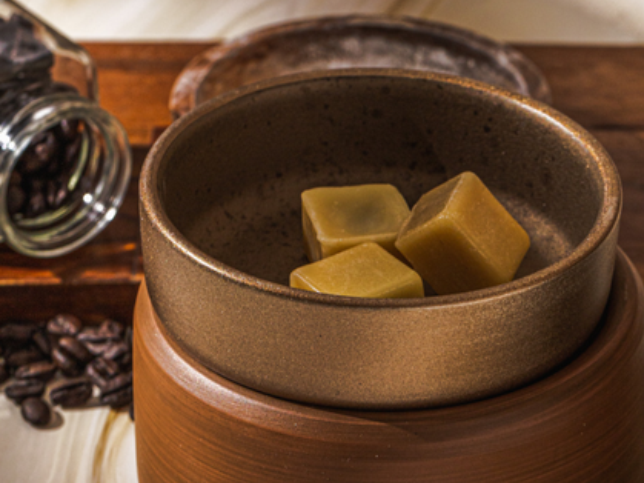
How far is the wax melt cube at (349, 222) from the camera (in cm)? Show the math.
Opposite edges: (301, 212), (410, 212)
True size ≈ 2.9 cm
Size in pixels = 410 − 301 = 109 px
Focal length ≈ 2540 px
Depth = focal length × true size / size in pixels = 2540 × 2.9 / 109 = 67.6 cm
